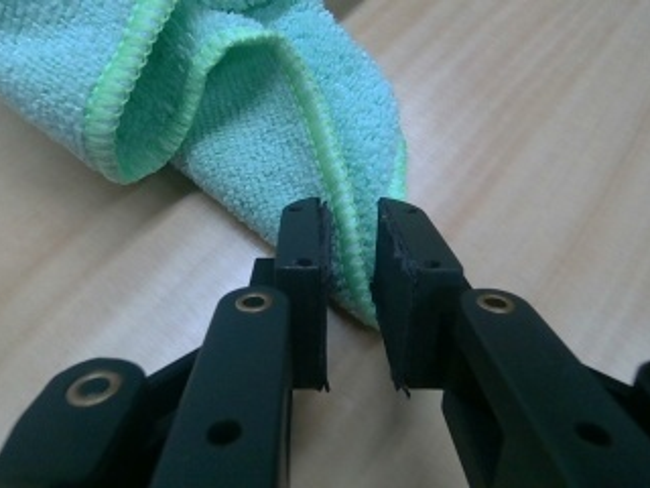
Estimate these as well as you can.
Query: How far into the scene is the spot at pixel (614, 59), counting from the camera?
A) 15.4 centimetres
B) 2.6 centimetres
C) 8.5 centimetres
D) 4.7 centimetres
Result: A
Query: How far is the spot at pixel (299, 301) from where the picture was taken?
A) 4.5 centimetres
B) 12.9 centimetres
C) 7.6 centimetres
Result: C
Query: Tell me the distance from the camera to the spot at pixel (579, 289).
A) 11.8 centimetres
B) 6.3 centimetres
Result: A
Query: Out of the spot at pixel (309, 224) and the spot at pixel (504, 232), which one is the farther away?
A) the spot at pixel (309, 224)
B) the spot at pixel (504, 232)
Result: B
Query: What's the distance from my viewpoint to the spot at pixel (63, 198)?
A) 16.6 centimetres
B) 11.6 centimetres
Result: B
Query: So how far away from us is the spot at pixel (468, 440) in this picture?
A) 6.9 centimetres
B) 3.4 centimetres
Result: A
